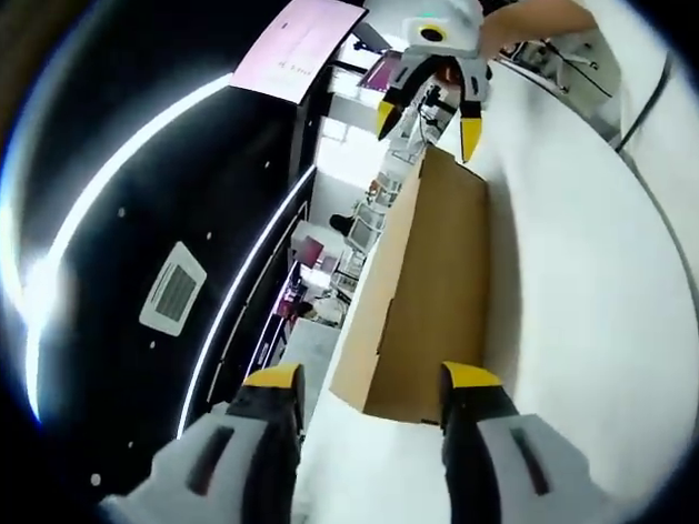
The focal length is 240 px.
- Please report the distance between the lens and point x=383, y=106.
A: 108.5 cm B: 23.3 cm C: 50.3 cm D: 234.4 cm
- B: 23.3 cm
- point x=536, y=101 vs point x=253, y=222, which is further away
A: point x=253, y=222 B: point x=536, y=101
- A: point x=253, y=222
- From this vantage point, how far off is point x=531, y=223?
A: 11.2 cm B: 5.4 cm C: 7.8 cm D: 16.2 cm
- D: 16.2 cm
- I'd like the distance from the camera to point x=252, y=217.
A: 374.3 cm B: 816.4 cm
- A: 374.3 cm
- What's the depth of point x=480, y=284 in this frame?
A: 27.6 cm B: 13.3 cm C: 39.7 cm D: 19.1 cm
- D: 19.1 cm
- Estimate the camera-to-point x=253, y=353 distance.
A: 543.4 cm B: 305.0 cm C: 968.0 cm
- A: 543.4 cm
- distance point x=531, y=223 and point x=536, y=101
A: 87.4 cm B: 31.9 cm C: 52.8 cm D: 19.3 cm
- D: 19.3 cm
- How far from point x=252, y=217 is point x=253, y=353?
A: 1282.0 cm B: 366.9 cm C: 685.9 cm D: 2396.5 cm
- B: 366.9 cm
